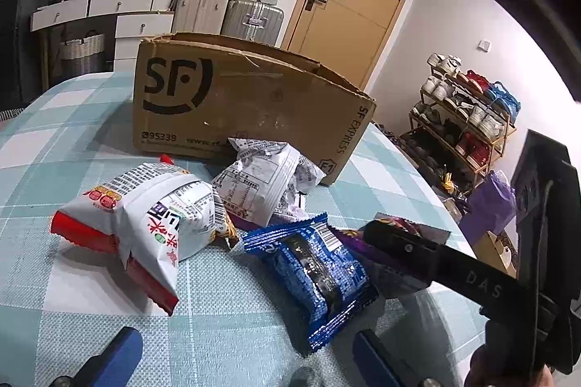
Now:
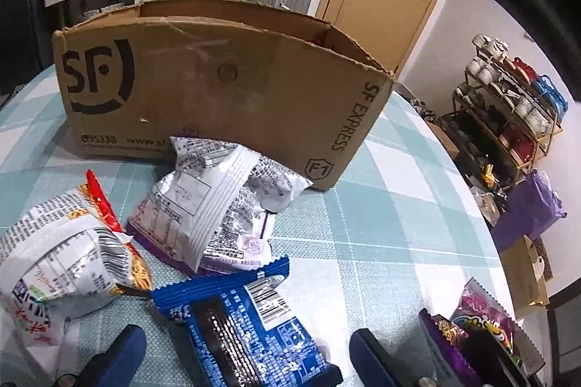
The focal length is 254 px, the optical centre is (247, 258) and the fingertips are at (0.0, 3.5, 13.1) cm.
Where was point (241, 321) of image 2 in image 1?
[314, 245]
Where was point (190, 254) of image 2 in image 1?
[264, 212]
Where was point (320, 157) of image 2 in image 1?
[328, 158]
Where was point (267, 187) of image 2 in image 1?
[302, 174]
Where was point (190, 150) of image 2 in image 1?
[251, 145]
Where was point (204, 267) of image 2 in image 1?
[273, 222]
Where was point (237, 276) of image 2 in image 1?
[302, 222]
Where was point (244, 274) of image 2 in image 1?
[306, 221]
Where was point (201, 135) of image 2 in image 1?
[250, 139]
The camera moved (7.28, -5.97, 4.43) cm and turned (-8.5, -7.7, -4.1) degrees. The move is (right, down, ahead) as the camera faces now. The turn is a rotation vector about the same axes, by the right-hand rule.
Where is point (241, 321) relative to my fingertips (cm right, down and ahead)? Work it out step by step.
Same point in image 1: (314, 245)
Lens distortion: small
Without the rotation = (314, 245) rotated by (8.5, 7.7, 4.1) degrees = (356, 212)
Disparity in x = 356 − 241 = 115 px
Pixels from centre = 356 − 247 = 109 px
Depth = (focal length × move right − pixels from centre × move ahead) / disparity = (254 × 7.28 − 109 × 4.43) / 115 = (1849.12 − 482.87) / 115 = 1366.25 / 115 = 11.9 cm
Right of the camera = (x − centre x) × depth / focal length = (241 − 247) × 11.9 / 254 = -0.3 cm
Down from the camera = (y − centre y) × depth / focal length = (321 − 258) × 11.9 / 254 = 3.0 cm
Offset = (right, down, depth) − fingertips = (-0.3, 3.0, 11.9) − (0.0, 3.5, 13.1) = (-0.3, -0.5, -1.2) cm
If I closed now, would that point be between the fingertips? yes
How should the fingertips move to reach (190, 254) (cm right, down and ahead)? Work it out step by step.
Same point in image 1: (264, 212)
Lens distortion: small
Without the rotation = (264, 212) rotated by (8.5, 7.7, 4.1) degrees = (305, 173)
Disparity in x = 305 − 190 = 115 px
Pixels from centre = 305 − 247 = 58 px
Depth = (focal length × move right − pixels from centre × move ahead) / disparity = (254 × 7.28 − 58 × 4.43) / 115 = (1849.12 − 256.94) / 115 = 1592.18 / 115 = 13.8 cm
Right of the camera = (x − centre x) × depth / focal length = (190 − 247) × 13.8 / 254 = -3.1 cm
Down from the camera = (y − centre y) × depth / focal length = (254 − 258) × 13.8 / 254 = -0.2 cm
Offset = (right, down, depth) − fingertips = (-3.1, -0.2, 13.8) − (0.0, 3.5, 13.1) = (-3.1, -3.7, 0.7) cm
If I closed now, would that point be between the fingertips? no
